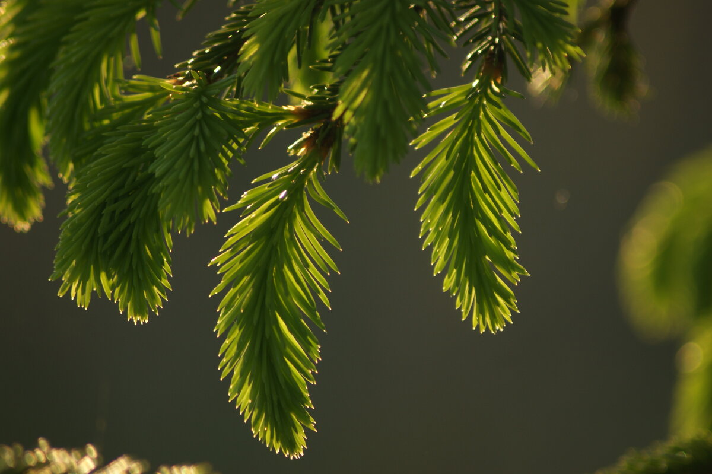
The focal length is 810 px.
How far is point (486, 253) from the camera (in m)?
0.185
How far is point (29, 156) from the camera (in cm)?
22.2
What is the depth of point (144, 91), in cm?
19.4
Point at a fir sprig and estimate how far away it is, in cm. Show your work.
Pixel: (277, 296)
Endpoints: (266, 441), (305, 136)
Span in the image = √((305 − 266)² + (441 − 136)²) = 307 px
True span ≈ 7.0 cm
Distance from the camera = focal length × true span / span in the image = 810 × 7.0 / 307 = 18.5 cm
